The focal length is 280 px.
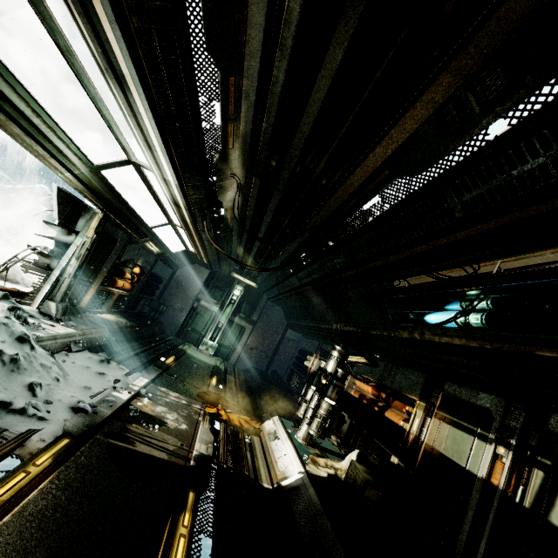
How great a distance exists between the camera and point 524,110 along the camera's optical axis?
1.97 meters

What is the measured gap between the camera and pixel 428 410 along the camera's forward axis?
5.55 m

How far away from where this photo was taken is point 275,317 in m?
16.0

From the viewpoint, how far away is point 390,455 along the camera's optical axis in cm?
603

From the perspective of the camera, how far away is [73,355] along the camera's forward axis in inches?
233

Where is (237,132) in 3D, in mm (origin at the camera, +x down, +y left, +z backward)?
(-2119, 597, -4023)

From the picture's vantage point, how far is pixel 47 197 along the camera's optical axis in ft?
64.3

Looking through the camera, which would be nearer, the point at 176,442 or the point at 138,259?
the point at 176,442

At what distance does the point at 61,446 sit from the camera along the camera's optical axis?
335 cm

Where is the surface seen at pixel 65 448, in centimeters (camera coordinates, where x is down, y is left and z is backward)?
(204, 256, -336)

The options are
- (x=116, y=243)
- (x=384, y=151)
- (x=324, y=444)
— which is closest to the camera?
(x=384, y=151)

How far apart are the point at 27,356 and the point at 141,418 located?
206cm

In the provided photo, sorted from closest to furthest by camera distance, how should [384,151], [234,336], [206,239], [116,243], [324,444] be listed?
[384,151] < [324,444] < [116,243] < [206,239] < [234,336]

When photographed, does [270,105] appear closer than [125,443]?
Yes

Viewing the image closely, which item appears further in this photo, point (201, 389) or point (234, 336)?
point (234, 336)

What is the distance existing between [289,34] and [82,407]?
5508 millimetres

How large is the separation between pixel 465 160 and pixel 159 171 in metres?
4.75

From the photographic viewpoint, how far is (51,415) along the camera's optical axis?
3.81m

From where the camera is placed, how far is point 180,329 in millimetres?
15109

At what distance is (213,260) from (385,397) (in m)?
8.99

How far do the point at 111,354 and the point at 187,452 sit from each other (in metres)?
4.19

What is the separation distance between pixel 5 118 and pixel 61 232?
3433mm

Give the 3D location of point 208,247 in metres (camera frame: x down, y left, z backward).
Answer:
(-1.17, 2.59, -10.30)
